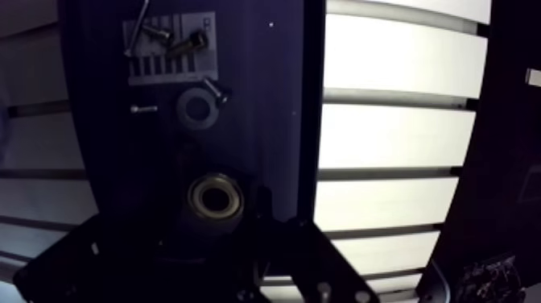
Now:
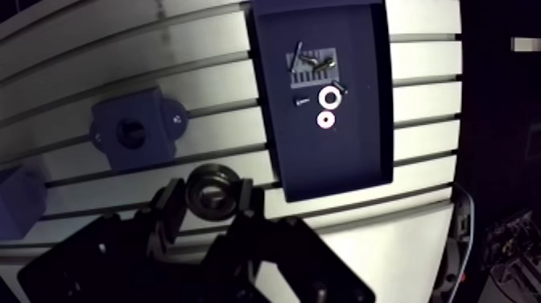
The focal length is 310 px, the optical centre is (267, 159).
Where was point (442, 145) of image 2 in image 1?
[417, 216]
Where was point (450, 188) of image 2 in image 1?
[419, 276]
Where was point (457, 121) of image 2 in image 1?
[454, 179]
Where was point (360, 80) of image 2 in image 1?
[261, 80]
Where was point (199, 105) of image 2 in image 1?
[19, 101]
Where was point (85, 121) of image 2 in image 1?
out of view
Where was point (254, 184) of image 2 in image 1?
hidden
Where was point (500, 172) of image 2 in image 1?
[489, 212]
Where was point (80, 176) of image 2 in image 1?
out of view
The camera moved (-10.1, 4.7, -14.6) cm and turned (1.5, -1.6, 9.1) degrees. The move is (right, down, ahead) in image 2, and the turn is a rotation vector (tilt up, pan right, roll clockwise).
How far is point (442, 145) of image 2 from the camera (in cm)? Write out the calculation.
Match in image 1: (417, 216)
Lens distortion: too large to triangulate
Estimated depth ≈ 34.9 cm
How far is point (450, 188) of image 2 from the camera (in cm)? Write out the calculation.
Match in image 1: (419, 276)
Lens distortion: too large to triangulate
Estimated depth ≈ 38.0 cm
